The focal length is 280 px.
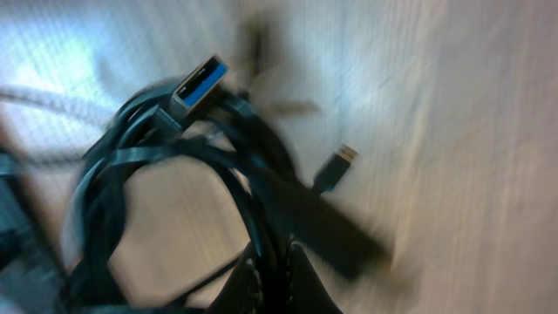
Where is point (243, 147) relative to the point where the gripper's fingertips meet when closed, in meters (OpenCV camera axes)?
(-0.015, -0.038, 0.031)

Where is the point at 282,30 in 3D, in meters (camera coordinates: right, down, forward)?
(0.002, -0.097, 0.216)

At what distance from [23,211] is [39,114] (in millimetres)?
98

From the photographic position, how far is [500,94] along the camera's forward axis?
24.7cm

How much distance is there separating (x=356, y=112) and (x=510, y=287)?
1.062 ft

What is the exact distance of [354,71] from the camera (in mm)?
232

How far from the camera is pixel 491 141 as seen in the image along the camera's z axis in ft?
0.873

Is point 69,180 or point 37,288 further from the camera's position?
point 37,288

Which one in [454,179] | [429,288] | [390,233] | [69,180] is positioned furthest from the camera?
[429,288]

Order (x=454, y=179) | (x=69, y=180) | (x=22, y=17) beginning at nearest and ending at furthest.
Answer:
(x=22, y=17), (x=69, y=180), (x=454, y=179)

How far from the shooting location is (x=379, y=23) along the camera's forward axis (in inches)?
8.56

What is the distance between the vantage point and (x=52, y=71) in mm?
220

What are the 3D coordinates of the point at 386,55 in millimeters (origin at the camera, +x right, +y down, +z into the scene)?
(86, -82, 228)

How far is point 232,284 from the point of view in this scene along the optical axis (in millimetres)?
65

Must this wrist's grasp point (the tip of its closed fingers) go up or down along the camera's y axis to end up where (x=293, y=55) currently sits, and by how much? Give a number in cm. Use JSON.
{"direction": "up", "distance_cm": 11.4}

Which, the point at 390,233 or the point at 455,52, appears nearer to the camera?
the point at 455,52

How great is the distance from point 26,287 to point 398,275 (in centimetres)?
40.4

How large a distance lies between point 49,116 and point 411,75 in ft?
0.999

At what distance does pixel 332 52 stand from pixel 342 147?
0.275 ft

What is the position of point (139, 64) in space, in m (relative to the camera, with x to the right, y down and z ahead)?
(-0.110, -0.073, 0.221)

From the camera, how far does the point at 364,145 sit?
261 mm

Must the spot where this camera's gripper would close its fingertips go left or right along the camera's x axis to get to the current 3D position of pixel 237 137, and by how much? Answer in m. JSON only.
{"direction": "left", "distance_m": 0.018}

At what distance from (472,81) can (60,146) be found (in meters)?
0.362

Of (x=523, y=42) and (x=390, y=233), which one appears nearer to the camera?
(x=523, y=42)

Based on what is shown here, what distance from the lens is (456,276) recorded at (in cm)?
34.2

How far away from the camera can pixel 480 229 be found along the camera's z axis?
0.312 meters

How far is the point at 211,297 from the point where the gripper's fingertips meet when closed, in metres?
0.287
